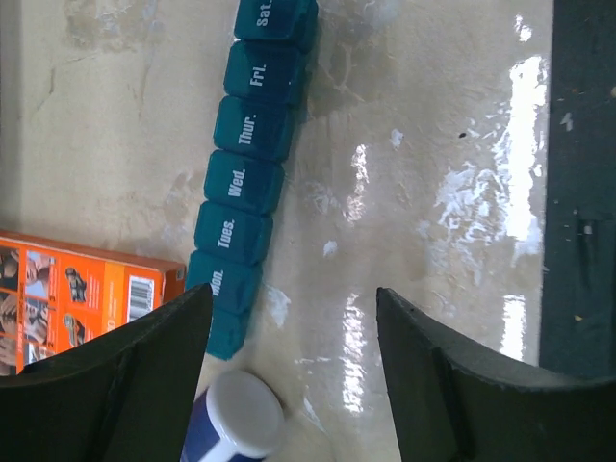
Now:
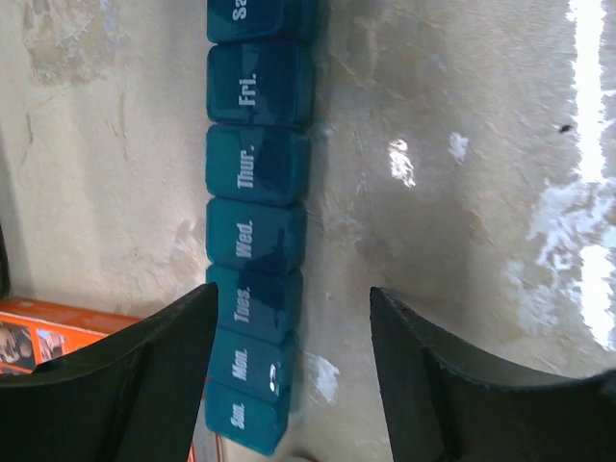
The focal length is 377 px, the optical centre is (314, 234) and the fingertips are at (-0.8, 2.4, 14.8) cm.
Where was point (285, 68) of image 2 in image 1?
[287, 65]
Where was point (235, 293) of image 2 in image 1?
[222, 224]
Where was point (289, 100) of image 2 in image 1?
[287, 87]
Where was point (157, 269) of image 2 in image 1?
[149, 211]
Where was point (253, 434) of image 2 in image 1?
[216, 342]
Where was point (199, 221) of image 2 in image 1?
[196, 174]
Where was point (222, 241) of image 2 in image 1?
[219, 183]
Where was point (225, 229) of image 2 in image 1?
[222, 176]
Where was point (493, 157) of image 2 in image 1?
[417, 148]
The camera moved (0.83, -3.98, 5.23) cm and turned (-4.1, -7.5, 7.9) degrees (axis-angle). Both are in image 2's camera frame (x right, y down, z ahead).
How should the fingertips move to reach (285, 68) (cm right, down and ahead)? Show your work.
In image 1: (287, 65)
Lens distortion: small
With the camera's turn undone = (287, 65) rotated by (4.1, 7.5, -7.9) degrees = (311, 35)
Disparity in y = 35 - 68 = -33 px
Pixels from centre = 35 - 234 = -199 px
Depth = (focal length · move down - pixels from centre · move ahead) / disparity = (377 · (-3.98) - (-199) · 5.23) / (-33) = (-1500.46 - (-1040.77)) / (-33) = -459.69 / (-33) = 13.9 cm
Right of the camera = (x - centre x) · depth / focal length = (285 - 314) · 13.9 / 377 = -1.1 cm
Down from the camera = (y - centre y) · depth / focal length = (68 - 234) · 13.9 / 377 = -6.1 cm
From the fingertips = (right, down, depth) - fingertips = (-1.1, -6.1, 13.9) - (-0.8, 2.4, 14.8) = (-0.3, -8.5, -0.9) cm
Between the fingers? no
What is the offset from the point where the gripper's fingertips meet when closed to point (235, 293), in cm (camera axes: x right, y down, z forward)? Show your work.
In image 1: (222, 224)
Lens distortion: small
With the camera's turn undone = (222, 224) rotated by (4.1, 7.5, -7.9) degrees = (270, 207)
Disparity in y = 207 - 293 = -86 px
Pixels from centre = 207 - 234 = -27 px
Depth = (focal length · move down - pixels from centre · move ahead) / disparity = (377 · (-3.98) - (-27) · 5.23) / (-86) = (-1500.46 - (-141.21)) / (-86) = -1359.25 / (-86) = 15.8 cm
Right of the camera = (x - centre x) · depth / focal length = (235 - 314) · 15.8 / 377 = -3.3 cm
Down from the camera = (y - centre y) · depth / focal length = (293 - 234) · 15.8 / 377 = 2.5 cm
From the fingertips = (right, down, depth) - fingertips = (-3.3, 2.5, 15.8) - (-0.8, 2.4, 14.8) = (-2.5, 0.1, 1.0) cm
Between the fingers? maybe
